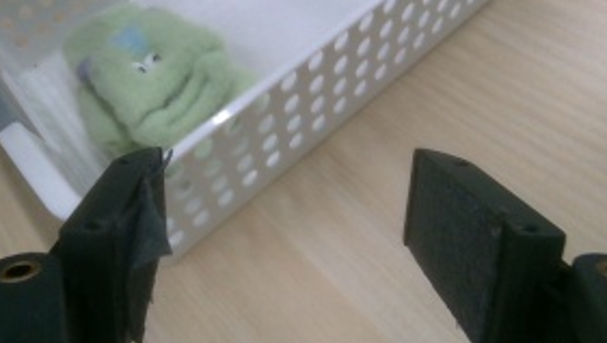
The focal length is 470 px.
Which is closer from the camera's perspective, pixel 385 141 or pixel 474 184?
pixel 474 184

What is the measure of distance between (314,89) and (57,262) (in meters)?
0.158

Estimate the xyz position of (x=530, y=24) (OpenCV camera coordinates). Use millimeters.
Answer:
(129, -85, 283)

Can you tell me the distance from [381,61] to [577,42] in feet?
0.391

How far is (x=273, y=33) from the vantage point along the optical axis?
0.300m

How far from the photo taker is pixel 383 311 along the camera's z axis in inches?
8.40

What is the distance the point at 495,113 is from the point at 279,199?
0.121m

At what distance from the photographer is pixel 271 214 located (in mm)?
238

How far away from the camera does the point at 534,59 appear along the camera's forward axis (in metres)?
0.272

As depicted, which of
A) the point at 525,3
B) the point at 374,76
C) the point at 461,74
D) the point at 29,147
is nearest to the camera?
the point at 29,147

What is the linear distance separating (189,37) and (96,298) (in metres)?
0.190

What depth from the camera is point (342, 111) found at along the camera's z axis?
0.244 m

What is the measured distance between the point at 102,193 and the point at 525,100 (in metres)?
0.240

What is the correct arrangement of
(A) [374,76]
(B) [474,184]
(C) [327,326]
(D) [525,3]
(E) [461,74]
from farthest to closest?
(D) [525,3] → (E) [461,74] → (A) [374,76] → (C) [327,326] → (B) [474,184]

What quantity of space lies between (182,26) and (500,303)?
20.9 centimetres

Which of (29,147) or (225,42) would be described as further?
(225,42)

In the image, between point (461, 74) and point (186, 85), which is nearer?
point (186, 85)

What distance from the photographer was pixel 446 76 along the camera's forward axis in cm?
27.0

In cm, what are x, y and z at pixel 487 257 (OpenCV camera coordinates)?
(2.8, 1.3, 7.8)

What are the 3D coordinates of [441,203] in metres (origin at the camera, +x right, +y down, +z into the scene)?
(0.026, 0.006, 0.093)

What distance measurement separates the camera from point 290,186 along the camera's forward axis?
24.5 cm

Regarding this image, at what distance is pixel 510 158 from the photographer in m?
0.244

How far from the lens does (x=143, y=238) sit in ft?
0.256
